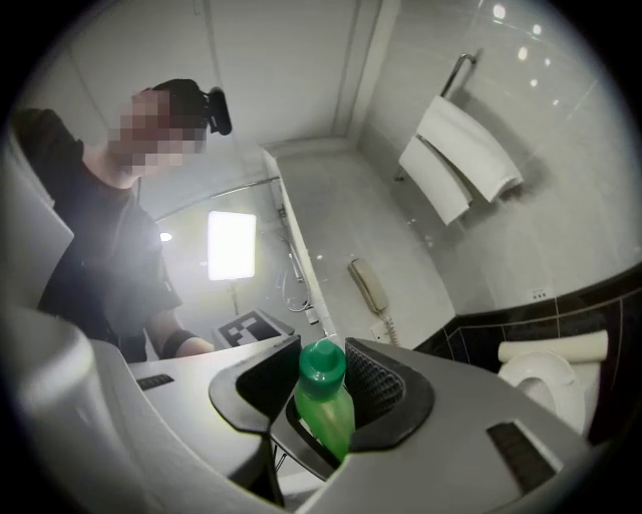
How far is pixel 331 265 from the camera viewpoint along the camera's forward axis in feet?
1.963

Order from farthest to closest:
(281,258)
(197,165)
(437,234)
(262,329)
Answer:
(281,258) > (197,165) > (437,234) > (262,329)

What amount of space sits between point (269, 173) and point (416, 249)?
1.033 m

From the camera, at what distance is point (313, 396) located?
0.084m

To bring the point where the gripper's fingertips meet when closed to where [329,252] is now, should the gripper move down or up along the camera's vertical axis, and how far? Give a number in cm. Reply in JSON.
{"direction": "up", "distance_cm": 8.1}

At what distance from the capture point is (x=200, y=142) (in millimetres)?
546

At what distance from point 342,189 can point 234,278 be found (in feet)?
2.687

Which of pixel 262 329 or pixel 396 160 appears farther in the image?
pixel 396 160

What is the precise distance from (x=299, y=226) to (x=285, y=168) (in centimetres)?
41.6

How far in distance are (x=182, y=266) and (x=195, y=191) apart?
2.840 ft

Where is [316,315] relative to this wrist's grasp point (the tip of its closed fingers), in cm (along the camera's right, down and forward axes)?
(-3.2, 31.7, 84.9)

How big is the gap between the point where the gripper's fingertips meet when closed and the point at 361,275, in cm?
45.7

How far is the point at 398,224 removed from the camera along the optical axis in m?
0.712

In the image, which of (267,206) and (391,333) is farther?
(267,206)

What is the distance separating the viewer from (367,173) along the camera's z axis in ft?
2.721

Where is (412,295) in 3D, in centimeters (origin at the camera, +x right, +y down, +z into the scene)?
(39.0, 15.7, 58.8)

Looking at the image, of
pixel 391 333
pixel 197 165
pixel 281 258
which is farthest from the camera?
pixel 281 258

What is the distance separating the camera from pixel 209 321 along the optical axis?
3.515 feet

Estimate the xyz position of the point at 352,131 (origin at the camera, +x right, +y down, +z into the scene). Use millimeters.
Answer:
(199, -848, 812)

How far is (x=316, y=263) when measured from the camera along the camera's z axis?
59.5 centimetres

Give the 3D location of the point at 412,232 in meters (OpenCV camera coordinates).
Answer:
(0.465, -0.139, 0.705)

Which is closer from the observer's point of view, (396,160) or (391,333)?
(391,333)

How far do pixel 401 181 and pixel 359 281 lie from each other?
1.896 feet

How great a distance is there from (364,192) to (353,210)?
0.156 m

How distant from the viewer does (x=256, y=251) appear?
3.802 ft

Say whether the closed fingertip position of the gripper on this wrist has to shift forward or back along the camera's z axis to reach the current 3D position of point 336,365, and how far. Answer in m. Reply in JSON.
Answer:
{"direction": "back", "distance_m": 0.024}

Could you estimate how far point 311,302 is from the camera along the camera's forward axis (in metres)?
0.999
